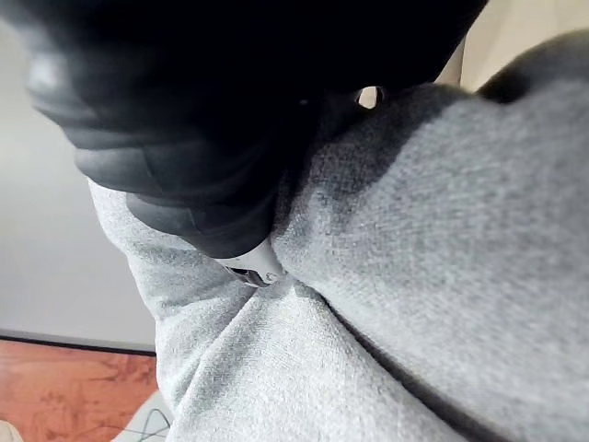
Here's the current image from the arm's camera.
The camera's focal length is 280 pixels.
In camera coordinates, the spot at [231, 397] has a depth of 10 cm.
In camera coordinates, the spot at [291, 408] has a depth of 8 cm.
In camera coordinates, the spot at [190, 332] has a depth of 13 cm.
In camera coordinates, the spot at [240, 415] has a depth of 9 cm.
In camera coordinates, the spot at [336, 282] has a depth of 7 cm.
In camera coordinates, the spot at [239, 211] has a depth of 7 cm.
